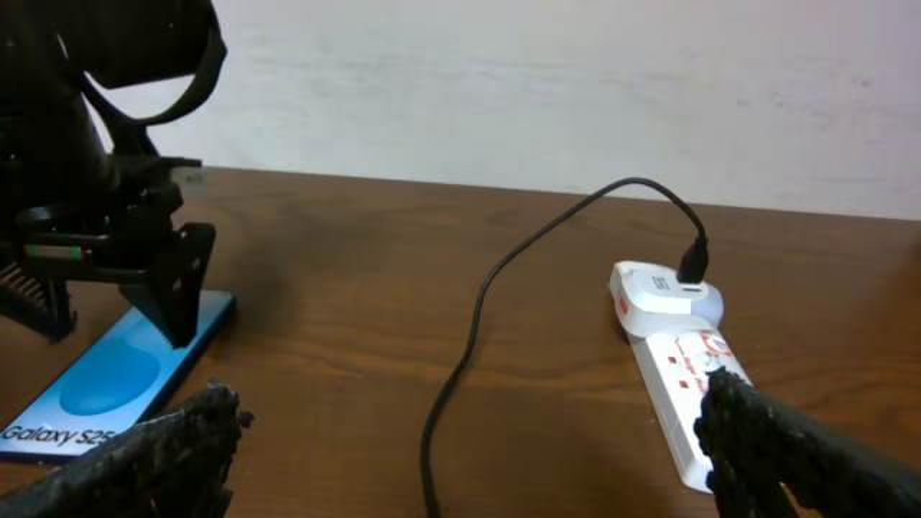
[request] Would turning the camera left swing it away from or toward the power strip?
[reply] away from
[request] Would the centre of the photo get closer to the black plug if the black plug were nudged slightly rightward?
[reply] no
